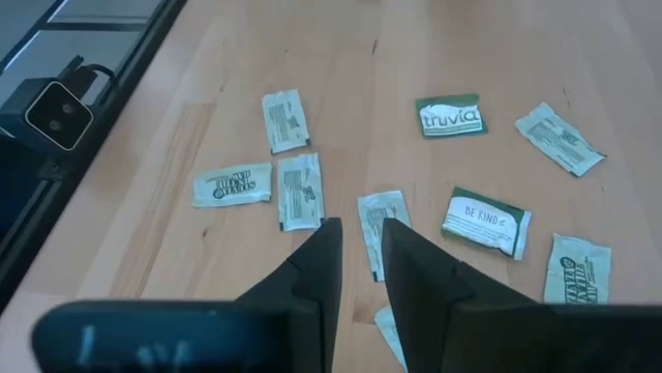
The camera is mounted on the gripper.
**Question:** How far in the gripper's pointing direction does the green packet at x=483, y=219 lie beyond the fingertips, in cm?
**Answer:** 10.9 cm

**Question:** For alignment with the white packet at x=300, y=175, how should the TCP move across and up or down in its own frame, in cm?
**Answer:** left: 3.3 cm, down: 2.9 cm

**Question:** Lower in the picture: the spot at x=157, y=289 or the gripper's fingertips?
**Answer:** the spot at x=157, y=289

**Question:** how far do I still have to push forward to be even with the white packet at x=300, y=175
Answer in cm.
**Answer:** 14.9 cm

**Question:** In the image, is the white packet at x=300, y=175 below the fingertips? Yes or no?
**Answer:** no

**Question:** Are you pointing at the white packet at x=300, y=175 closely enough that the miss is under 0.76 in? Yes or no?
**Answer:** no

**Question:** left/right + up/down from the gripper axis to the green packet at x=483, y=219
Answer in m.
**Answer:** right: 0.093 m, down: 0.046 m

